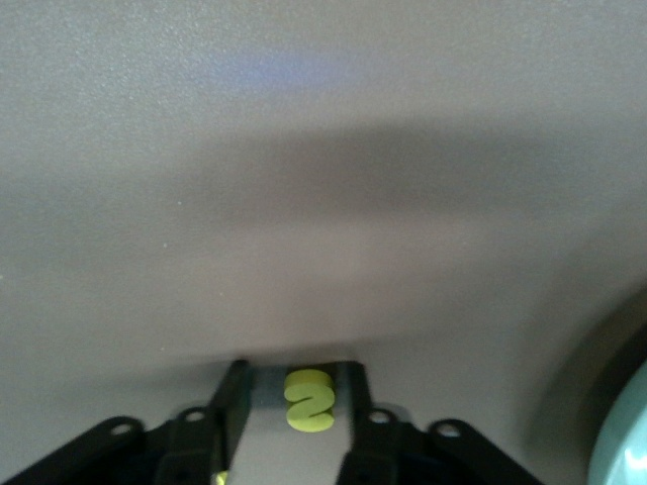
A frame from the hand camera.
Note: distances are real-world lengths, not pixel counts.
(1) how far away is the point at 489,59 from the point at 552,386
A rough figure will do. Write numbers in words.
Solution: One hundred twenty-nine millimetres.
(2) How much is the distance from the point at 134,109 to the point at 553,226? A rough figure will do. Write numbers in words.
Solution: One hundred forty-eight millimetres.
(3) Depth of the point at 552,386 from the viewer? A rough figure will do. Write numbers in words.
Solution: One hundred fifty-nine millimetres.
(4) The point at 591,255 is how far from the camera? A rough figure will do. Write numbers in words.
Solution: One hundred forty-two millimetres.
